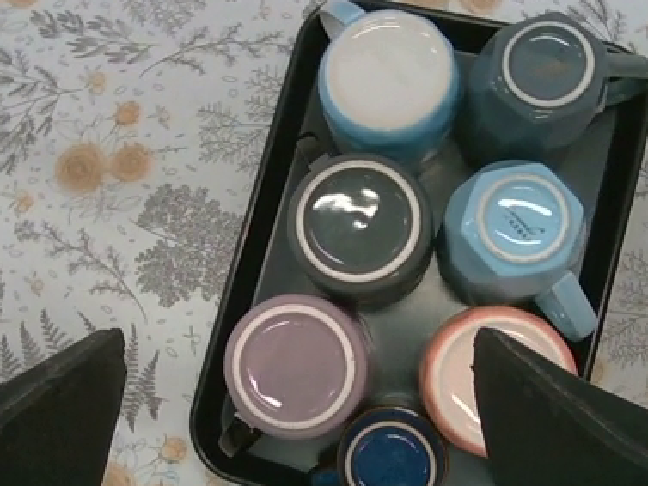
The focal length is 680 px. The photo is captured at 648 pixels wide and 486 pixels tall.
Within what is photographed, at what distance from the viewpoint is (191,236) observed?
1.607 ft

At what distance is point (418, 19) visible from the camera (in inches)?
15.62

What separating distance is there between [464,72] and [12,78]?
13.75 inches

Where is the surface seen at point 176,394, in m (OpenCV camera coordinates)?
(-0.105, 0.108, 0.474)

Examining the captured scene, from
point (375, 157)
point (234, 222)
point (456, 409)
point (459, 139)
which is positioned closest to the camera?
point (456, 409)

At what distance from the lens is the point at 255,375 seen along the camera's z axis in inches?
15.08

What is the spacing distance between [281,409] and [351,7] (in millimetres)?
247

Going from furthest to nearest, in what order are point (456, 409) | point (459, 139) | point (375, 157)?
point (459, 139)
point (375, 157)
point (456, 409)

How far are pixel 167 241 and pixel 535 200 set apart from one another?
265 millimetres

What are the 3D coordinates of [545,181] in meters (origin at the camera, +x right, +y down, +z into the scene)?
(0.114, -0.032, 0.351)

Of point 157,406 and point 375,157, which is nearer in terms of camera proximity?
point 375,157

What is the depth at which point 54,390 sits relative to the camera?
0.11 meters

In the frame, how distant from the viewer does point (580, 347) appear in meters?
0.43

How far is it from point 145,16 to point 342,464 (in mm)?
364

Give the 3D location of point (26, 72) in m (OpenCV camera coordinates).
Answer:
(-0.235, -0.135, 0.528)

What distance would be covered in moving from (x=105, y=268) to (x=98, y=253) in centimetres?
1.3

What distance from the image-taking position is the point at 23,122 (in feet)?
1.71

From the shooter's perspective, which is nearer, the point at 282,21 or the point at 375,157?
the point at 375,157

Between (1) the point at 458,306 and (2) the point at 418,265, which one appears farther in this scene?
(1) the point at 458,306

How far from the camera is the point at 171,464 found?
46.8 centimetres

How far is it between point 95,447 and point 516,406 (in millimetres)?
79

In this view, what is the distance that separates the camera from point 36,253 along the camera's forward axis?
50.5 centimetres

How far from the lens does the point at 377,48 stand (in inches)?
15.60
